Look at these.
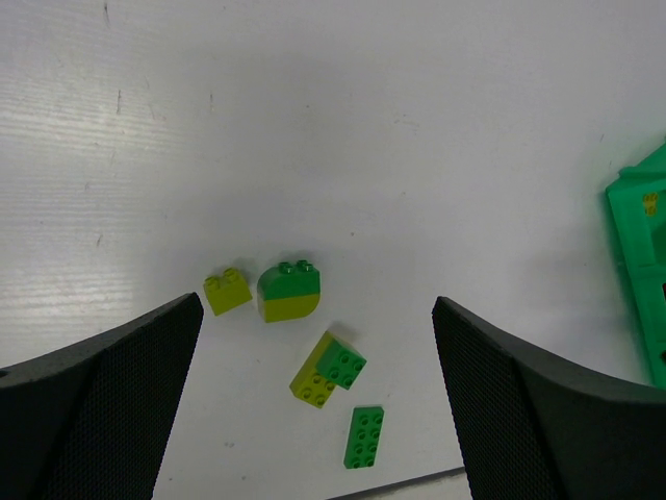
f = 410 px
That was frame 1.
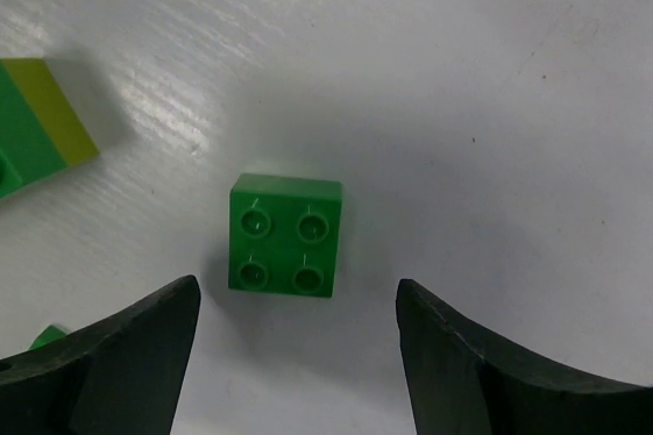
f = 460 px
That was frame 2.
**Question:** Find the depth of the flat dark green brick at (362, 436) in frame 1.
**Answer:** 41.2 cm

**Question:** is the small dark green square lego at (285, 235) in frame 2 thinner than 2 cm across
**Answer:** no

